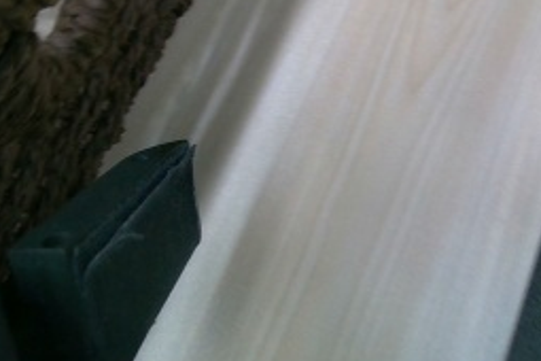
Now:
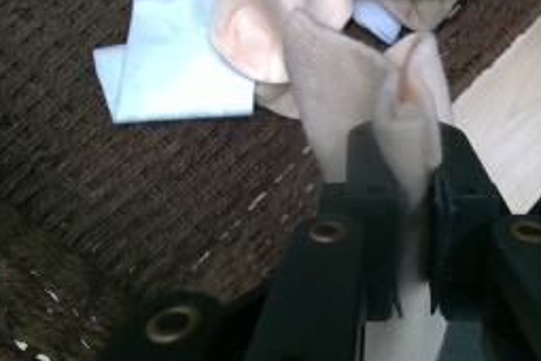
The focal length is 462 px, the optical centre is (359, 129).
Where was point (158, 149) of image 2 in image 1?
out of view
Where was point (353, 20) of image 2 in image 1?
out of view
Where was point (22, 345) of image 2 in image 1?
out of view
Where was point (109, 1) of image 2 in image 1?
out of view
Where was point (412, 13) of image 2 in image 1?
out of view
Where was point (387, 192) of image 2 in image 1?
on the gripper
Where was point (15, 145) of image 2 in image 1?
out of view
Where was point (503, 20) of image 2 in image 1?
out of view
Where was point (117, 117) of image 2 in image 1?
out of view
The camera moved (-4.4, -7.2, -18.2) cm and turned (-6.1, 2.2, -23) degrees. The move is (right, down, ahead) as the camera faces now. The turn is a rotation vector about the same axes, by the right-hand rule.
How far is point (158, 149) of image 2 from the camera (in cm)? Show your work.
In image 1: out of view, so can't triangulate
Depth by eye ~ 29.3 cm
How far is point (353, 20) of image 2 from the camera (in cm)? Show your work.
In image 1: out of view, so can't triangulate
Depth by eye ~ 32.6 cm
